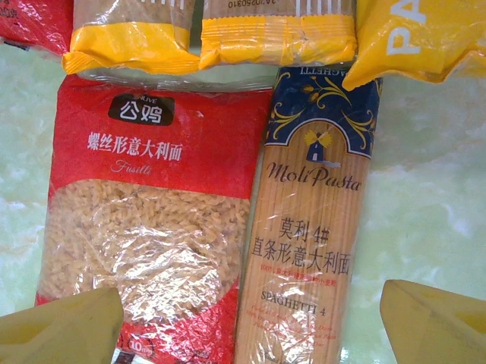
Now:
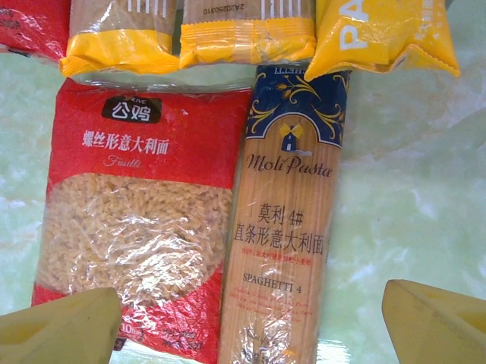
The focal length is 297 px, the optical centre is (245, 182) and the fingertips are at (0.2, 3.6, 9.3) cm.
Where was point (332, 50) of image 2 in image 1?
[378, 54]
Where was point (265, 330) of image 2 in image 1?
[285, 353]
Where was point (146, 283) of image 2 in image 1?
[158, 300]
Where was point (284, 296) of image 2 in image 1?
[306, 318]
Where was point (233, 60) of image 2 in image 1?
[260, 61]
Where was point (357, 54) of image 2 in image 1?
[407, 60]
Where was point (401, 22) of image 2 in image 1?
[465, 26]
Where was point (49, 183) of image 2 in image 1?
[51, 186]
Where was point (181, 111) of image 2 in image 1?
[195, 113]
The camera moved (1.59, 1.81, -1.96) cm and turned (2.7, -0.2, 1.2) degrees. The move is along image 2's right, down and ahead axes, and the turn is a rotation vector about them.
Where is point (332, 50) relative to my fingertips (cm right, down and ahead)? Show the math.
Match in image 1: (378, 54)
Lens distortion: small
Corrected for the turn = (378, 54) rotated by (-2.7, 0.2, -1.2) degrees = (374, 67)
Parallax in x = 374 - 332 = 42 px
Pixels from centre = 374 - 245 = 129 px
Depth = (focal length × move right - pixels from centre × move ahead) / parallax = (297 × 1.59 - 129 × (-1.96)) / 42 = (472.23 - (-252.84)) / 42 = 725.07 / 42 = 17.3 cm
Right of the camera ≈ 5.2 cm
Down from the camera ≈ -7.8 cm
From the fingertips = (right, down, depth) - fingertips = (5.2, -7.8, 17.3) - (0.2, 3.6, 9.3) = (5.0, -11.4, 8.0) cm
Between the fingers? no
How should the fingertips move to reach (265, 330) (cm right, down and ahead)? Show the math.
Match in image 1: (285, 353)
Lens distortion: small
Corrected for the turn = (285, 353) rotated by (-2.7, 0.2, -1.2) degrees = (291, 371)
Parallax in y = 371 - 330 = 41 px
Pixels from centre = 371 - 182 = 189 px
Depth = (focal length × move down - pixels from centre × move ahead) / parallax = (297 × 1.81 - 189 × (-1.96)) / 41 = (537.57 - (-370.44)) / 41 = 908.01 / 41 = 22.1 cm
Right of the camera = (x - centre x) × depth / focal length = (265 - 245) × 22.1 / 297 = 1.5 cm
Down from the camera = (y - centre y) × depth / focal length = (330 - 182) × 22.1 / 297 = 11.0 cm
From the fingertips = (right, down, depth) - fingertips = (1.5, 11.0, 22.1) - (0.2, 3.6, 9.3) = (1.3, 7.4, 12.8) cm
Between the fingers? no
